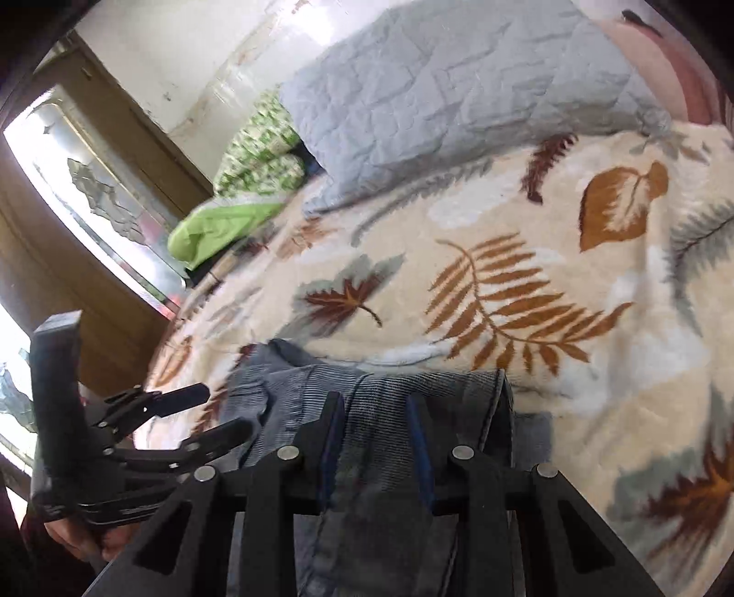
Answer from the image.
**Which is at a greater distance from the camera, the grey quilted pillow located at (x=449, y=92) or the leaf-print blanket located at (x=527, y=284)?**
grey quilted pillow

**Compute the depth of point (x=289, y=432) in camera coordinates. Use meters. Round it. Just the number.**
0.15

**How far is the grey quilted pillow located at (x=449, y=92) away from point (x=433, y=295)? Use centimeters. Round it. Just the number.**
30

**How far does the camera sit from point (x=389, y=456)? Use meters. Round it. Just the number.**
0.12

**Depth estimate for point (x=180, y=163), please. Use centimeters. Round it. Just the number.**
88

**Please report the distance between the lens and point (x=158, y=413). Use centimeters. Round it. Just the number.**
17

